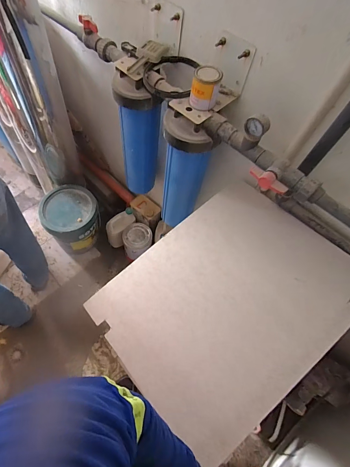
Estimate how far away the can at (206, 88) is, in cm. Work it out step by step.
Endpoints: (210, 65), (199, 110)
True span: about 11.8 cm
Span in pixels = sqrt((210 - 199)^2 + (110 - 65)^2) = 46 px
Focal length: about 270 px
Distance = focal length * true span / span in pixels = 270 * 11.8 / 46 = 69.3 cm
